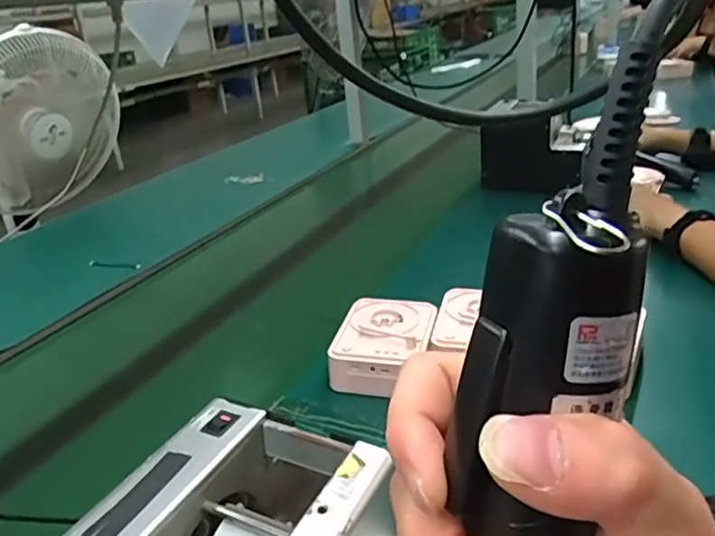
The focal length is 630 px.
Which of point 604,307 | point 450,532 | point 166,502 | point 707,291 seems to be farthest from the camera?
point 707,291

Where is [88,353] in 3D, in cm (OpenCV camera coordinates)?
(-37.2, 11.8, 87.2)

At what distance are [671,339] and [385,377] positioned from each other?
0.326 meters

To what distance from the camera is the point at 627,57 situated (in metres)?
0.151

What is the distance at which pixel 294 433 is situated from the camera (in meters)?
0.368

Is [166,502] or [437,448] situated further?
[166,502]

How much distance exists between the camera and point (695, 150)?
3.991 feet

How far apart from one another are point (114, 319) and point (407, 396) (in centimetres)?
80.7

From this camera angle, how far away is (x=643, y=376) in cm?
64.9

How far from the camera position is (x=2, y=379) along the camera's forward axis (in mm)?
797

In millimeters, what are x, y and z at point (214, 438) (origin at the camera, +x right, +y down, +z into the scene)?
(-81, 96, 355)

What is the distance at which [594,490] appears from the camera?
137 millimetres

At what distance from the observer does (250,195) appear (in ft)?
4.542

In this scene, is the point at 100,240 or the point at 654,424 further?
the point at 100,240

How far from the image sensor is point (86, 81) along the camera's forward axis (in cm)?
129.7

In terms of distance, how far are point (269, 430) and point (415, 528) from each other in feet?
0.700

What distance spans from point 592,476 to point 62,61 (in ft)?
4.385

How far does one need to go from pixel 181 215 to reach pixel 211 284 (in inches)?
8.82

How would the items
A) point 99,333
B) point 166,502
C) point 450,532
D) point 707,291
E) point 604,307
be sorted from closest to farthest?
point 604,307 → point 450,532 → point 166,502 → point 707,291 → point 99,333

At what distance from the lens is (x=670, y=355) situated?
66.5 centimetres

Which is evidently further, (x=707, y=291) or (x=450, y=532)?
(x=707, y=291)

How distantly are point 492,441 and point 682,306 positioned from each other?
69.2 cm

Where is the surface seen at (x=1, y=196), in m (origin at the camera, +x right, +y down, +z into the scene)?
(-0.769, -0.155, 1.360)
